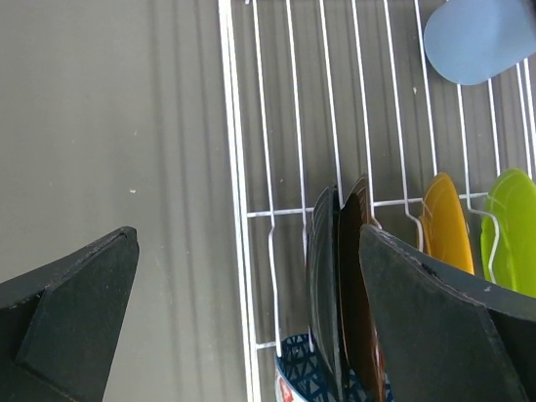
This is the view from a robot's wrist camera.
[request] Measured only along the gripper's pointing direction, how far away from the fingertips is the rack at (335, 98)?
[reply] 0.205 meters.
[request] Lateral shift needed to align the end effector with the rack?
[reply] Right: 0.080 meters.
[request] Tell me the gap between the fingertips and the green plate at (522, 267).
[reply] 0.213 meters.
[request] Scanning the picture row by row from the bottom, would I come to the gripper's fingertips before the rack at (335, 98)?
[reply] Yes.
